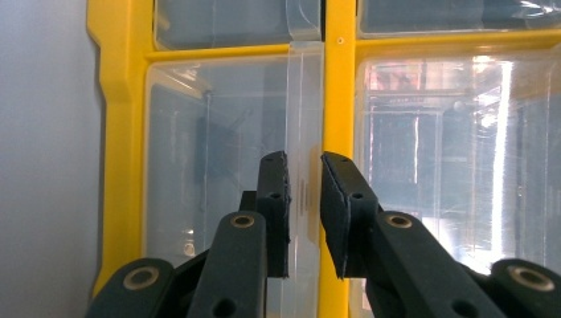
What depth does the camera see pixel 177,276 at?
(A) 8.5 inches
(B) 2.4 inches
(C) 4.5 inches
(B) 2.4 inches
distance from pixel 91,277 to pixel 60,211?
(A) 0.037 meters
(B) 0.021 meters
(A) 0.037 meters
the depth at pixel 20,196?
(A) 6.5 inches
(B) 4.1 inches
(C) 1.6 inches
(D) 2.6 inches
(B) 4.1 inches
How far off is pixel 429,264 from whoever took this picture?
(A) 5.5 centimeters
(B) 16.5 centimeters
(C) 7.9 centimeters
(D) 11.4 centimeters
(A) 5.5 centimeters
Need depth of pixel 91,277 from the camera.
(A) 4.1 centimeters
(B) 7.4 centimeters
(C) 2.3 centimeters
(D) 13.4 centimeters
(D) 13.4 centimeters
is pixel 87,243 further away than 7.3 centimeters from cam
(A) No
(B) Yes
(B) Yes
